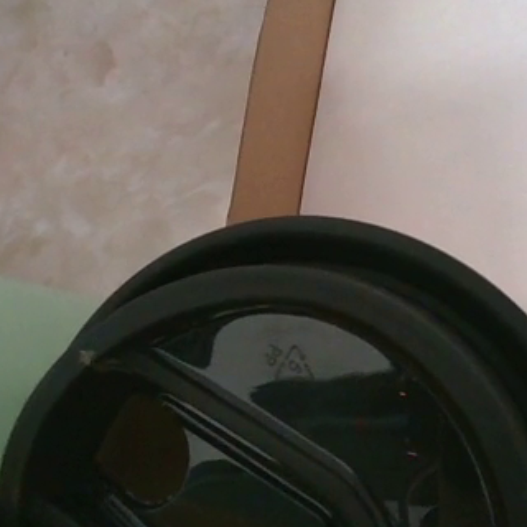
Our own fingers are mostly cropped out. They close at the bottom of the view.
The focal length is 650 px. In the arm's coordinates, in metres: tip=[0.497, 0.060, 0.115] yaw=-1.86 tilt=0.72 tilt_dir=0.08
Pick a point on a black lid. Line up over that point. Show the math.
Black lid: at (307, 450)
Going straight down, the gripper lands at: (320, 521)
Gap right in the picture ≈ 0.004 m
Gap up in the picture ≈ 0.011 m
Picture right, in the arm's axes = (cos(yaw), sin(yaw)) = (cos(-1.86), sin(-1.86)) = (-0.285, -0.958)
Picture up, in the arm's axes = (-sin(yaw), cos(yaw)) = (0.958, -0.285)
Move = gap right * picture right + gap up * picture up = 0.004 * (-0.285, -0.958) + 0.011 * (0.958, -0.285) = (0.009, -0.007) m
New position = tip + move = (0.497, 0.060) + (0.009, -0.007) = (0.506, 0.053) m
Distance to move = sqrt(0.009^2 + (-0.007)^2) = 0.011 m
Lined up already (within 0.02 m)? 0.011 < 0.02, so yes
